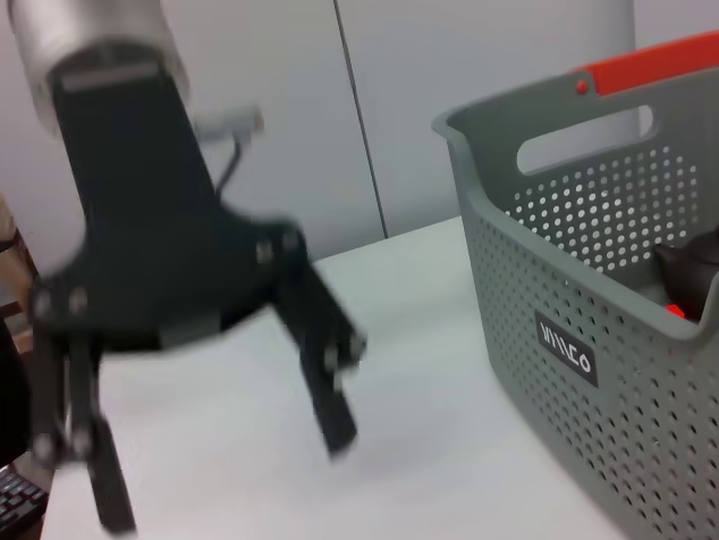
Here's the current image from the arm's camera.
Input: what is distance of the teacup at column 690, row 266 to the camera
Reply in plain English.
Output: Seen from the camera, the teacup at column 690, row 266 lies at a depth of 50.1 centimeters.
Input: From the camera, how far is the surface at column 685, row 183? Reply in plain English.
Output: Relative to the camera, the surface at column 685, row 183 sits at a depth of 53.0 centimeters.
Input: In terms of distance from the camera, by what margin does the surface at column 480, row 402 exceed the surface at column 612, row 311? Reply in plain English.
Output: The surface at column 480, row 402 sits deeper in the scene than the surface at column 612, row 311, by 19.3 centimeters.
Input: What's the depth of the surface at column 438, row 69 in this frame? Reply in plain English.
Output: The distance from the camera to the surface at column 438, row 69 is 78.2 centimeters.
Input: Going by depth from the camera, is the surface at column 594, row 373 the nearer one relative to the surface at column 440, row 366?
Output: yes
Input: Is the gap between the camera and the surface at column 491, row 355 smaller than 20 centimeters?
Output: no
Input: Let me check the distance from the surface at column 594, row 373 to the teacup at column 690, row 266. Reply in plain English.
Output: The teacup at column 690, row 266 lies at a distance from the surface at column 594, row 373 of about 22.5 centimeters.
